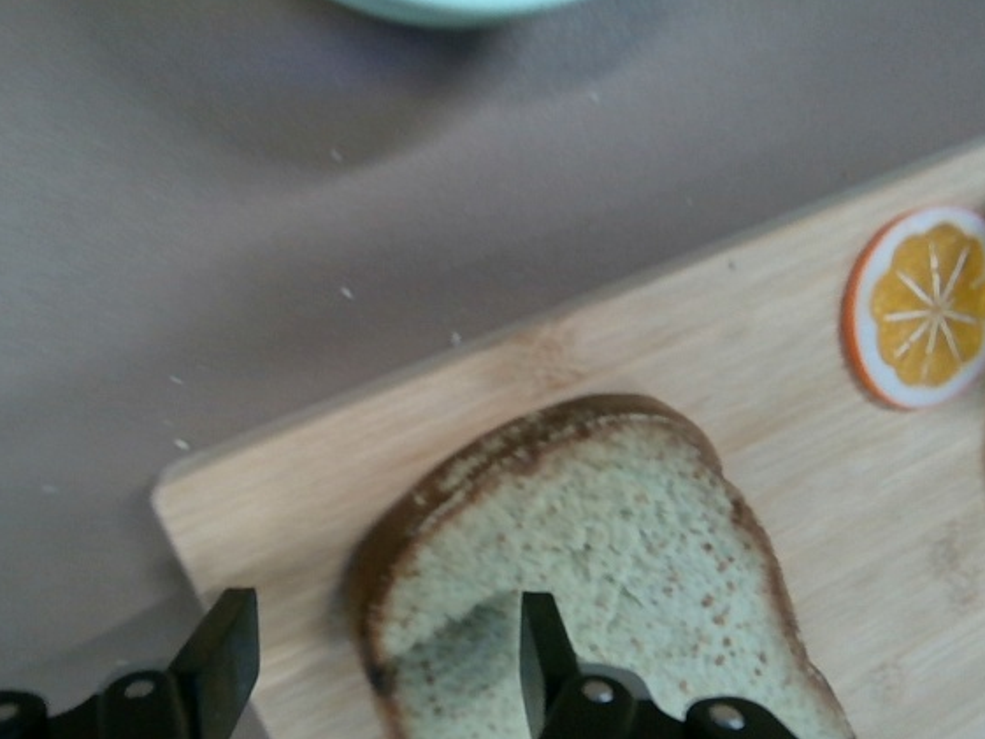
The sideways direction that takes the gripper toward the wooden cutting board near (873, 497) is right.
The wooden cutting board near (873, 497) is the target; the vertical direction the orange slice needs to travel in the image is down.
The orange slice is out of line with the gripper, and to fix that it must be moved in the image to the left.
